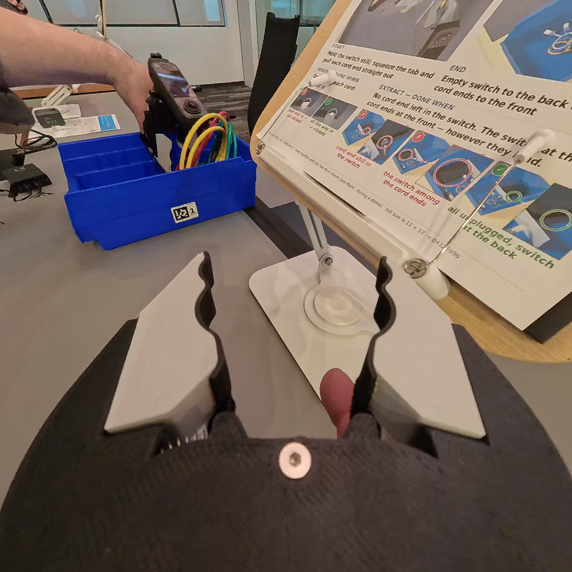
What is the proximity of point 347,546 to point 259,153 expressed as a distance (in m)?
0.27

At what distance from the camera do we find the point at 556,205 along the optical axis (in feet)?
0.40

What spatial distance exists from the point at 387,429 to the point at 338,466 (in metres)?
0.03

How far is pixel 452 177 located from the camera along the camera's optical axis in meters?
0.15

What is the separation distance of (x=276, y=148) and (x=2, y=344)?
0.38m

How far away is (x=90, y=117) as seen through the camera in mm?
1075

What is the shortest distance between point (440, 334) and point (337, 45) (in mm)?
292

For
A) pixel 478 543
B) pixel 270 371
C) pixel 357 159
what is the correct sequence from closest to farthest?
pixel 478 543
pixel 357 159
pixel 270 371

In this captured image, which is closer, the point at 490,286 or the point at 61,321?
the point at 490,286

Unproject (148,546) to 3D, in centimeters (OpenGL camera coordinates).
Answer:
(-2.1, -3.9, -4.2)

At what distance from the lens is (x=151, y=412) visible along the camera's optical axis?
0.06 metres

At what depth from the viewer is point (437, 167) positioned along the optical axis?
15.9 centimetres

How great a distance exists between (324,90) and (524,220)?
8.15 inches

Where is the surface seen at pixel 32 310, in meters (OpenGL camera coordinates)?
(-0.319, -0.031, -0.345)

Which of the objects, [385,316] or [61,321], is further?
[61,321]

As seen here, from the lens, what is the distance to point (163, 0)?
355.4 centimetres

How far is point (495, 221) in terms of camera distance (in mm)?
133

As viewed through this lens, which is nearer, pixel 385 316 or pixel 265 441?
pixel 265 441

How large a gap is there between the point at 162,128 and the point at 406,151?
1.438ft

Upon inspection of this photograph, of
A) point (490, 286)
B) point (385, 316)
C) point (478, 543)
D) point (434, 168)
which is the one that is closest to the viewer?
point (478, 543)

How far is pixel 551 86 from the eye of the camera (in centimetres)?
13.3

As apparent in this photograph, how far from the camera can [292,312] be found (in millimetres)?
336

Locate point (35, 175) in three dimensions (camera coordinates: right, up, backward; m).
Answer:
(-0.619, 0.276, -0.668)
